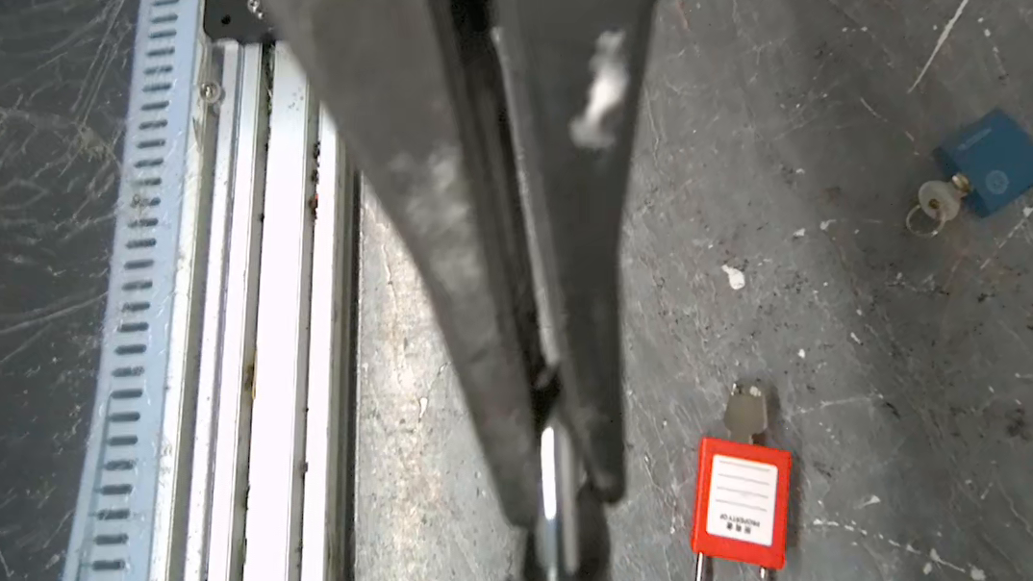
The blue padlock sits 30.4 cm from the camera.
Width-wise, the blue padlock comes in at 3.7 cm.
